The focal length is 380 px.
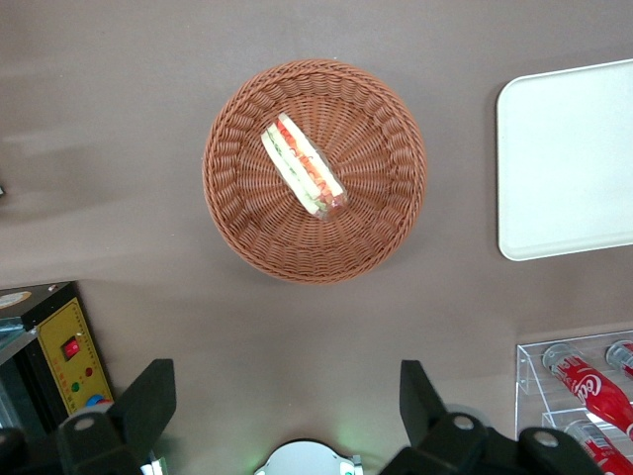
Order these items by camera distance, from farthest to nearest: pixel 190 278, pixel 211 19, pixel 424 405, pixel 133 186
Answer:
pixel 190 278
pixel 133 186
pixel 211 19
pixel 424 405

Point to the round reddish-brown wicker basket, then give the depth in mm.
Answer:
[237,217], 543 mm

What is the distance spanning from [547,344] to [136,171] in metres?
0.710

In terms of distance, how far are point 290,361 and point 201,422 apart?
207 millimetres

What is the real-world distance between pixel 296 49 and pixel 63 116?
0.332 metres

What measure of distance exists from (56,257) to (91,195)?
0.120 m

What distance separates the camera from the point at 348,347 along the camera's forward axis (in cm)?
64.4

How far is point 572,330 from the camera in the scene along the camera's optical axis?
63.8 centimetres

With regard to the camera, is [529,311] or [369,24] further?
[529,311]

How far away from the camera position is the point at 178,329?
629 millimetres

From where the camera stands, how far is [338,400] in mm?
677

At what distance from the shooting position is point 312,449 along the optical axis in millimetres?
672

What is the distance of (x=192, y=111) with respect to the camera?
52.6 cm

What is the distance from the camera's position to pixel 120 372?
654 millimetres

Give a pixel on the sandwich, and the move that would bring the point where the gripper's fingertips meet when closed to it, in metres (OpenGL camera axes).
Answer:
(302, 166), offset (-0.008, 0.143, -0.293)

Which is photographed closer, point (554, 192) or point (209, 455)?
point (554, 192)

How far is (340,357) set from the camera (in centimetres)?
65.0

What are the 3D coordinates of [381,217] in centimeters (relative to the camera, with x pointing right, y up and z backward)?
(9.0, 3.7, -55.6)

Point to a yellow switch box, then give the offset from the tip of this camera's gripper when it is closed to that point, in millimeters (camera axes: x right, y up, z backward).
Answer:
(70, 356), offset (-354, -116, -398)

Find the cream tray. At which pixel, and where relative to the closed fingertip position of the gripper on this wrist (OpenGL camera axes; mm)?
(570, 158), offset (375, 174, -388)

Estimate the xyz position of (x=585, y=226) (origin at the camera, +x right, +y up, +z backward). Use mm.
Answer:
(407, 25, -583)
